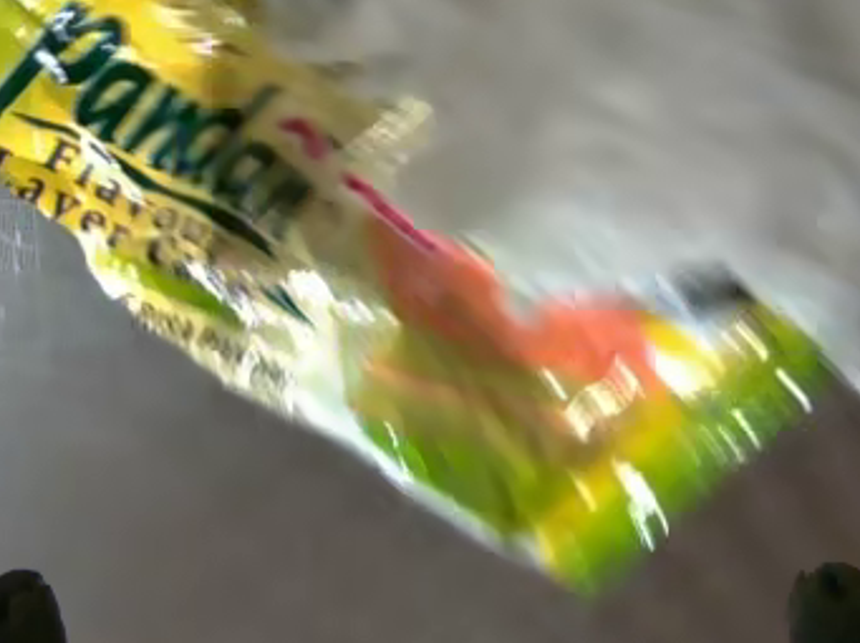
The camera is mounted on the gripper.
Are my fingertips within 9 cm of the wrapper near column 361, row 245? Yep
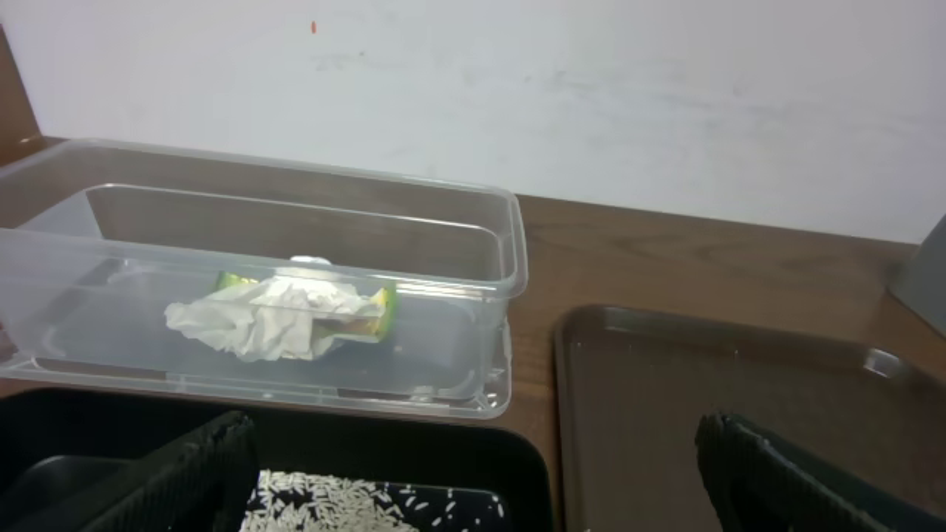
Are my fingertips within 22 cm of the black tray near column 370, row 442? Yep
